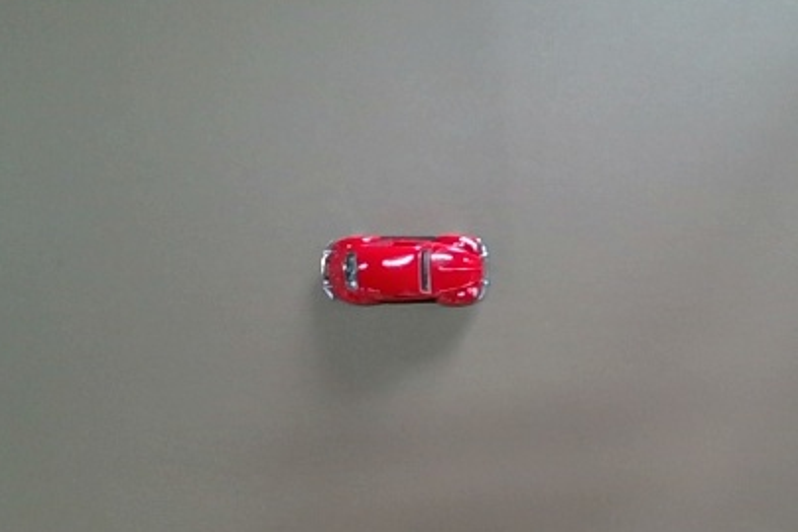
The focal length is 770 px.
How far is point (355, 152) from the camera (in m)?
0.520
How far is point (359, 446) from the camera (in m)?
0.550
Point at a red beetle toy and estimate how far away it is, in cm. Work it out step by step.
Pixel: (406, 268)
Opposite edges: (322, 270), (485, 270)
Size in the image = 485 - 322 = 163 px
Real size: about 11.1 cm
Depth = focal length * real size / size in the image = 770 * 11.1 / 163 = 52.4 cm
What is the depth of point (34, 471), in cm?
54.9
